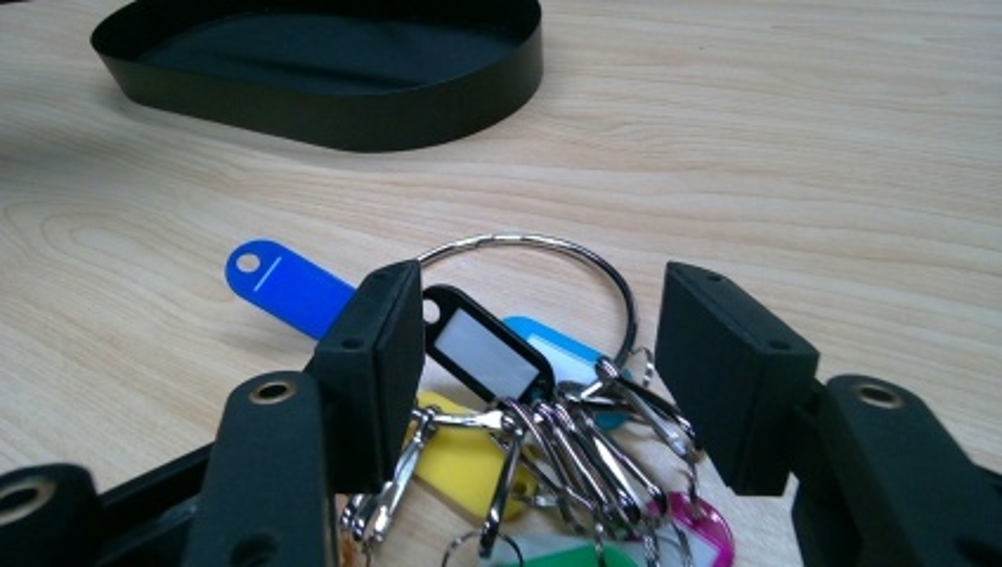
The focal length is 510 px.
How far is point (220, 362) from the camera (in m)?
0.166
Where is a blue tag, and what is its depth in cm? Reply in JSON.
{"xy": [272, 277], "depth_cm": 16.0}
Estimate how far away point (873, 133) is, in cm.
22.2
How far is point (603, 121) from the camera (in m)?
0.246
